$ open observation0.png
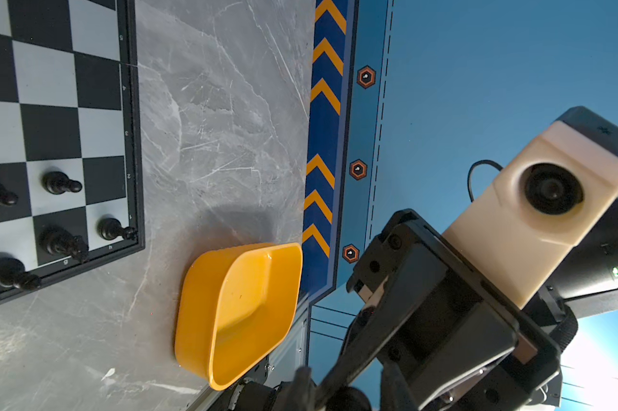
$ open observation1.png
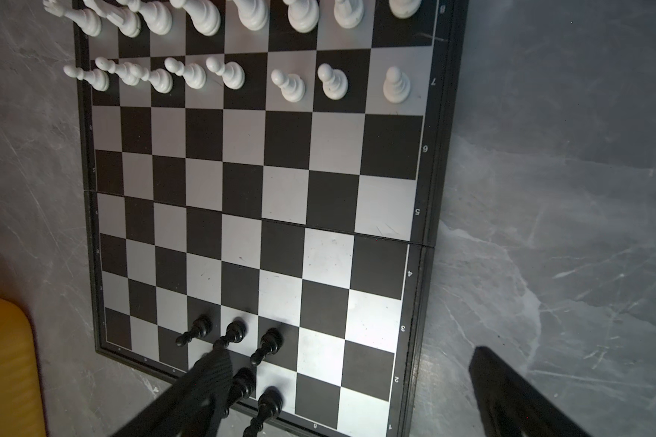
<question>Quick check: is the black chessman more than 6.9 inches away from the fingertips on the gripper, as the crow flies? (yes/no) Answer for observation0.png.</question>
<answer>yes</answer>
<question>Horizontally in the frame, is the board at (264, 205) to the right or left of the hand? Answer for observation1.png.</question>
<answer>left</answer>
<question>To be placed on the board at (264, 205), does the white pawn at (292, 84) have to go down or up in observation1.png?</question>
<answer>down</answer>
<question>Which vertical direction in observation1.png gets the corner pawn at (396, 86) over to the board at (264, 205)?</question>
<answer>down</answer>
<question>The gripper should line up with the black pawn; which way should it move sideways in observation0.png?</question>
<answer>left</answer>
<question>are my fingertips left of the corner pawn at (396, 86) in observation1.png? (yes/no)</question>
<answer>yes</answer>
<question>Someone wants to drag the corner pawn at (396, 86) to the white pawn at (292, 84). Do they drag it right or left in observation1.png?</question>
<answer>left</answer>
